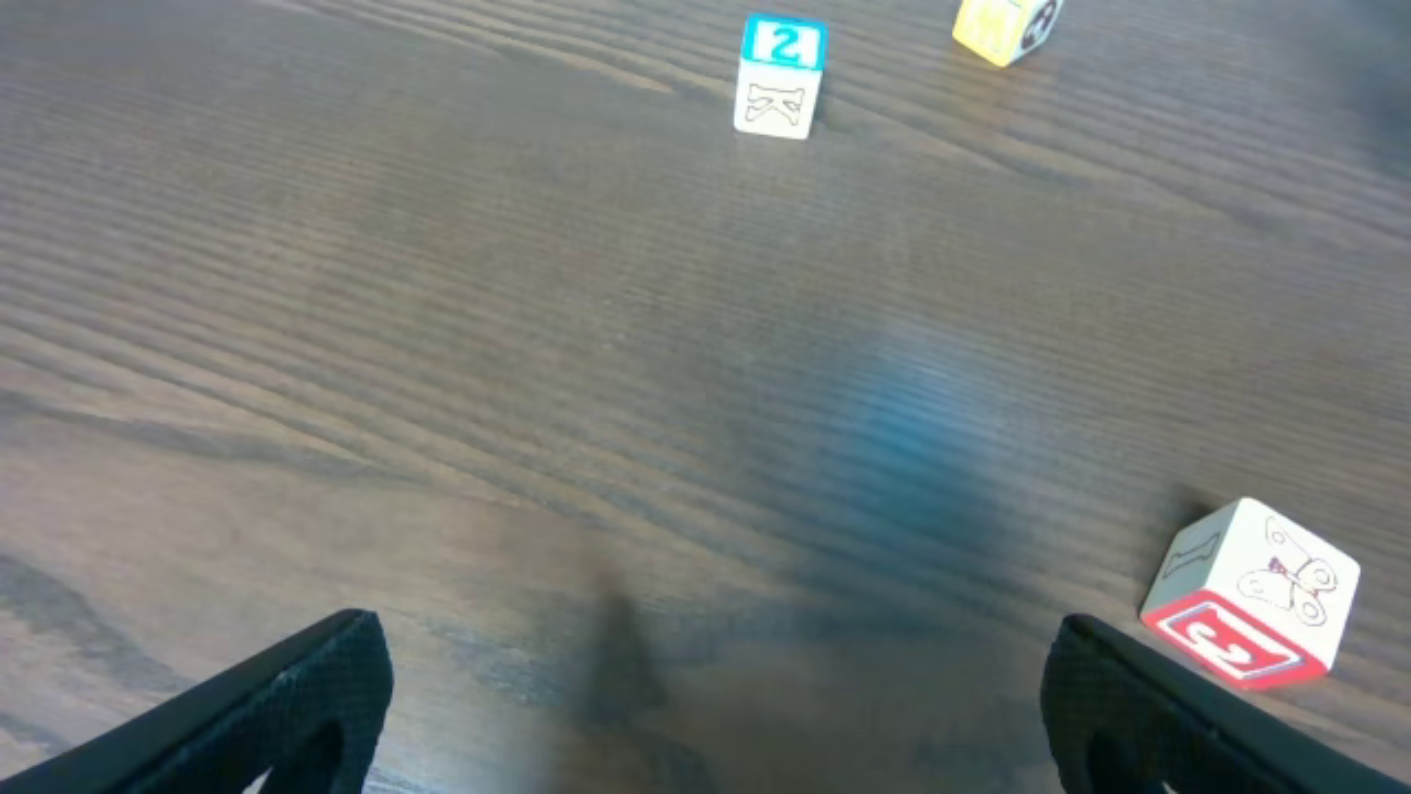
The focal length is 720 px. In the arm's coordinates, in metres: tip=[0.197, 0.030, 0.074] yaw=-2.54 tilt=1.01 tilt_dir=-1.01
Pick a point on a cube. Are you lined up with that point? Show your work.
Cube: at (997, 43)
Spot straight below the gripper: (681, 731)
Gap right in the image ≈ 0.124 m
Gap up in the image ≈ 0.268 m
Image right, in the arm's axes = (cos(yaw), sin(yaw)) = (cos(-2.54), sin(-2.54)) = (-0.824, -0.566)
Image up, in the arm's axes = (-sin(yaw), cos(yaw)) = (0.566, -0.824)
Move = gap right · image right + gap up · image up = 0.124 · (-0.824, -0.566) + 0.268 · (0.566, -0.824) = (0.050, -0.291) m
Goal = tip + move = (0.197, 0.030) + (0.050, -0.291) = (0.247, -0.261) m
Length of the move = √(0.050² + (-0.291)²) = 0.295 m
Lined up (within 0.02 m)? 0.295 ≥ 0.02, so no
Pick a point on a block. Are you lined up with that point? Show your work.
Block: at (1251, 594)
Spot straight below the gripper: (681, 731)
Gap right in the image ≈ 0.129 m
Gap up in the image ≈ 0.028 m
Image right, in the arm's axes = (cos(yaw), sin(yaw)) = (cos(-2.54), sin(-2.54)) = (-0.824, -0.566)
Image up, in the arm's axes = (-sin(yaw), cos(yaw)) = (0.566, -0.824)
Move = gap right · image right + gap up · image up = 0.129 · (-0.824, -0.566) + 0.028 · (0.566, -0.824) = (-0.090, -0.096) m
Goal = tip + move = (0.197, 0.030) + (-0.090, -0.096) = (0.107, -0.066) m
Length of the move = √((-0.090)² + (-0.096)²) = 0.132 m
Lined up (within 0.02 m)? 0.132 ≥ 0.02, so no
